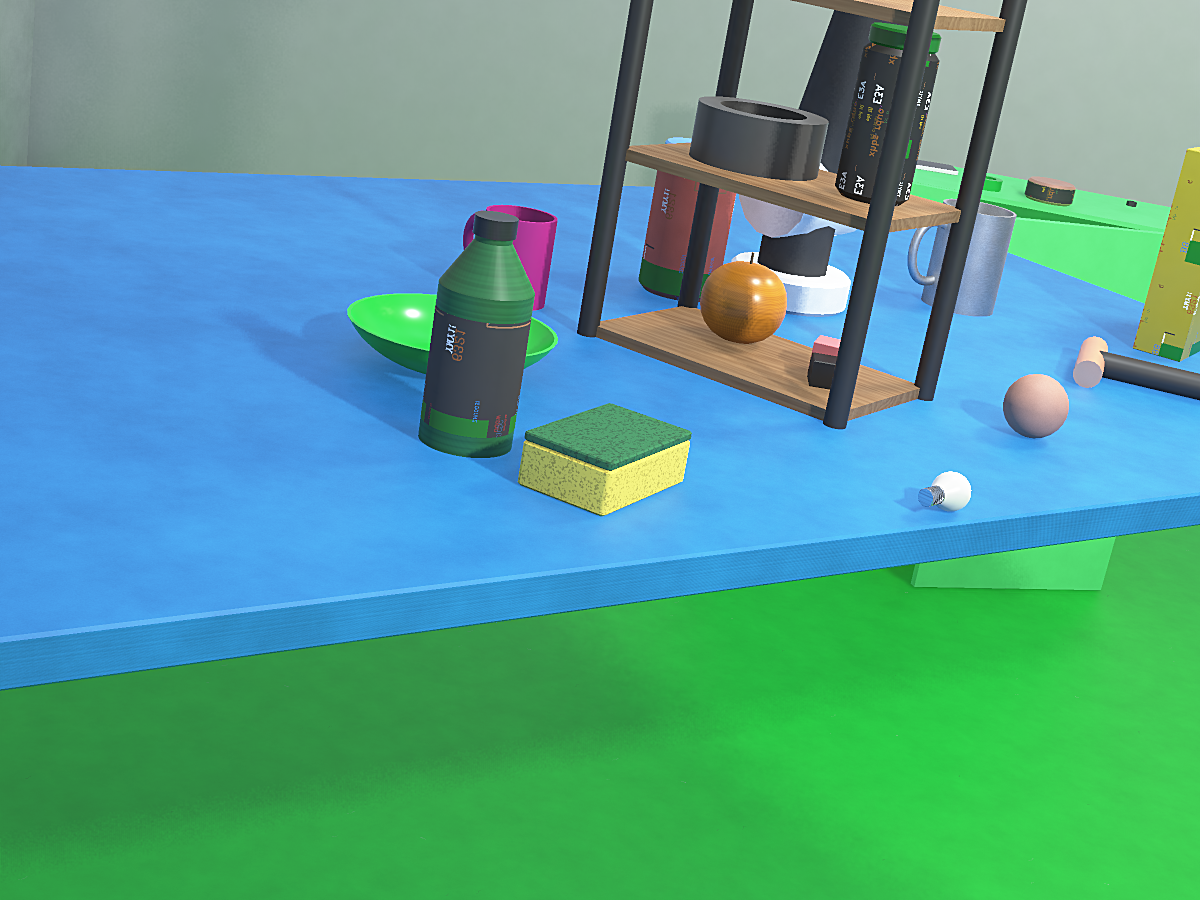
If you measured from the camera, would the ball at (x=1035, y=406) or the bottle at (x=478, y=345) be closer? The bottle
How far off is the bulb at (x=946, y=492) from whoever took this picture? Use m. Roughly 1.23 metres
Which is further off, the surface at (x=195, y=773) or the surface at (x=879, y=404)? The surface at (x=195, y=773)
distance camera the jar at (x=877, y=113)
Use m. Roughly 1.39 metres
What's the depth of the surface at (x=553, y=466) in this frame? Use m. Roughly 1.14 metres
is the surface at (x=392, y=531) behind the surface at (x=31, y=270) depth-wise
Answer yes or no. No
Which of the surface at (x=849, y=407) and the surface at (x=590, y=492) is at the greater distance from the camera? The surface at (x=849, y=407)
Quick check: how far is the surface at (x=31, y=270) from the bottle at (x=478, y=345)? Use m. Roughly 0.49 metres
